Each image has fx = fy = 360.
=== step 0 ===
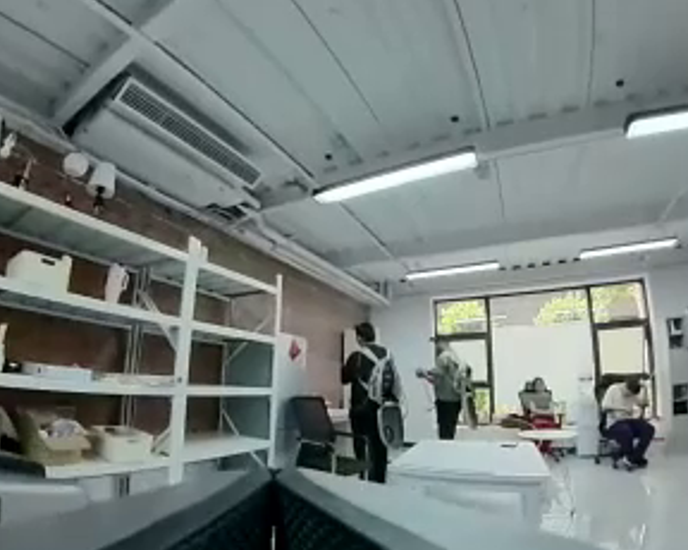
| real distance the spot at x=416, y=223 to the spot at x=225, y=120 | 7.5 feet. |
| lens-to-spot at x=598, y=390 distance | 14.2 feet. |
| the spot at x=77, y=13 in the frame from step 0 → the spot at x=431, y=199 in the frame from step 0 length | 10.0 feet. |
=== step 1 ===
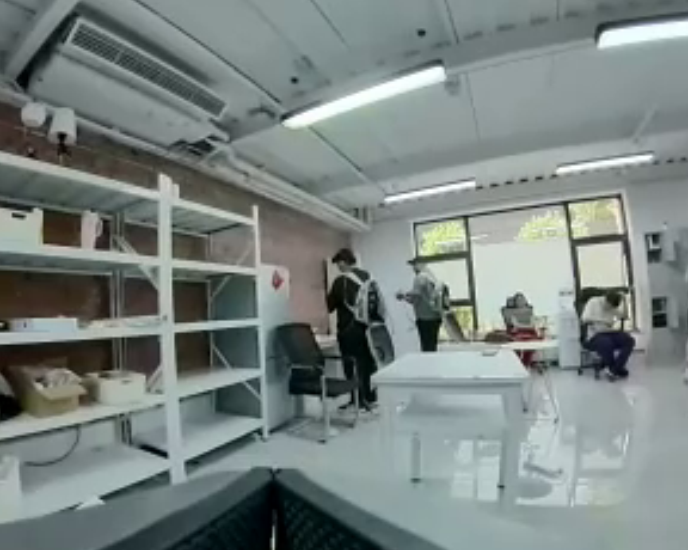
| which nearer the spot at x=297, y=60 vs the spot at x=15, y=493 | The spot at x=15, y=493. |
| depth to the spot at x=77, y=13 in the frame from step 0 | 4.3 feet. |
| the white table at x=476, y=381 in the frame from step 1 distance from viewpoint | 4.2 feet. |
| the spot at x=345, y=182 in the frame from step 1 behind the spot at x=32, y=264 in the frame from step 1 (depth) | 9.5 feet. |
